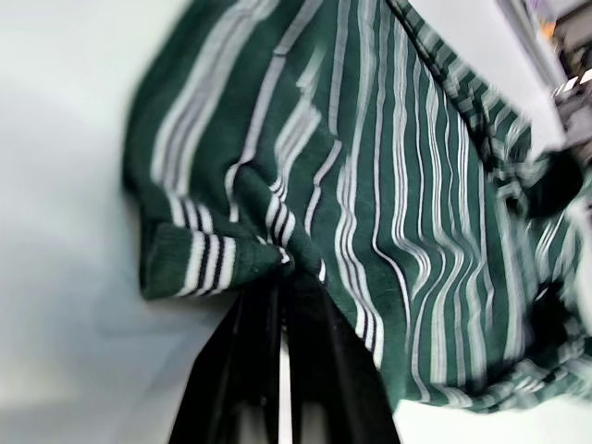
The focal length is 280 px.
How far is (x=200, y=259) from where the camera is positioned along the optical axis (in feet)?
0.272

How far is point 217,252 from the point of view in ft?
0.278

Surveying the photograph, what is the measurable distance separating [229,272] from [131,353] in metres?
0.039

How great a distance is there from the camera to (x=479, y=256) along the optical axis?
0.727ft

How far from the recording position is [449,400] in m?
0.167

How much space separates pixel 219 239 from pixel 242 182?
2.7cm

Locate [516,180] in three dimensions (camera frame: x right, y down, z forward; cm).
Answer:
(24.9, -6.6, 31.4)

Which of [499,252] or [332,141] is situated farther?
[499,252]

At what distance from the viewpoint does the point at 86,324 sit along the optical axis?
80mm

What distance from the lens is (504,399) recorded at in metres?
0.190

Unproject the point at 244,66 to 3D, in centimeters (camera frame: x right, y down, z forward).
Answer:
(-2.2, -7.8, 12.5)

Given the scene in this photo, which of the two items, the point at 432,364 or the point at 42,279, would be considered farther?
the point at 432,364

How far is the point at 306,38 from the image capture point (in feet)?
0.494

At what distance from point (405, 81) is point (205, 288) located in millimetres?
220

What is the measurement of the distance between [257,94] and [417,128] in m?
0.140

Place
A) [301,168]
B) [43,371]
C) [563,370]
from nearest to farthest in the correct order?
[43,371], [301,168], [563,370]

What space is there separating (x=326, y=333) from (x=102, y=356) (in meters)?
0.067

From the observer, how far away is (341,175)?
14.6 centimetres

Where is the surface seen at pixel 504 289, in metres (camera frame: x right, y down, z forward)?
(0.173, 0.041, 0.232)

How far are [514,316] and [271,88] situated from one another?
0.253 m

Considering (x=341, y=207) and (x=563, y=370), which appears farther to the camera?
(x=563, y=370)

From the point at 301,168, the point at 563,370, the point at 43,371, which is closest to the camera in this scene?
the point at 43,371

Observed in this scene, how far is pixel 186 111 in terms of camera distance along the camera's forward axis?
105 mm
